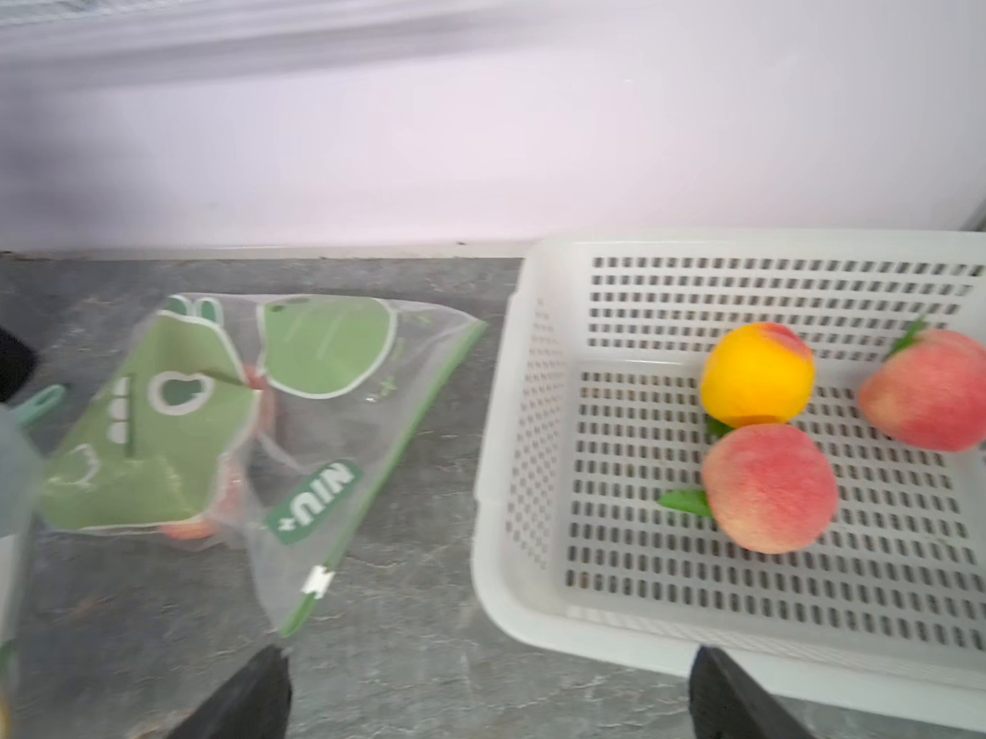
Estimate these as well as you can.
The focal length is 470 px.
### Is the green-printed bag at (186,425) left or right of the robot hand? Reply in plain English.
Should be left.

### How far away along the pointing direction is the green-printed bag at (186,425) from the gripper fingertips? Reply in plain English.
About 9.2 in along the axis.

